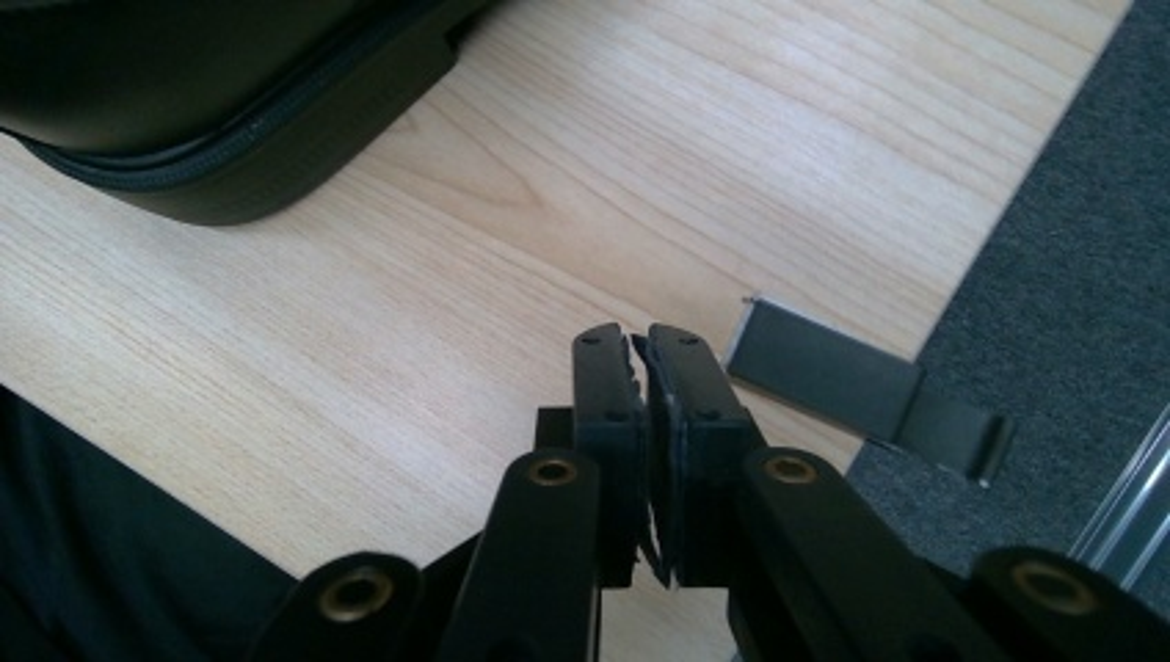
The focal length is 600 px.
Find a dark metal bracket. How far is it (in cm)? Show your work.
Pixel: (843, 373)
Edge pixels: (852, 432), (886, 354)
Span in pixels = √((886 − 852)² + (432 − 354)²) = 85 px
True span ≈ 2.1 cm
Depth = focal length × true span / span in pixels = 600 × 2.1 / 85 = 14.8 cm
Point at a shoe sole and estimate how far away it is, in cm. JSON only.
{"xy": [249, 153], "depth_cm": 13.2}
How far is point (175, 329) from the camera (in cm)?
16.3
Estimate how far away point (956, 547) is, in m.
0.760
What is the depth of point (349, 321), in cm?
15.9
